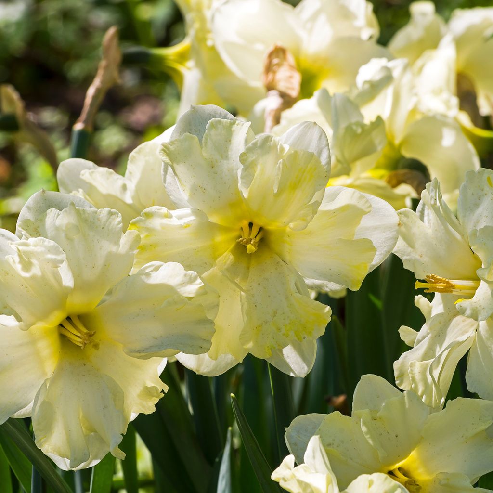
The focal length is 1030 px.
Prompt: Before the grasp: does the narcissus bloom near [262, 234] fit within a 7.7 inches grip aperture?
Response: yes

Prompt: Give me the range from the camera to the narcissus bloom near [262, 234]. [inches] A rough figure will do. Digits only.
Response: 16

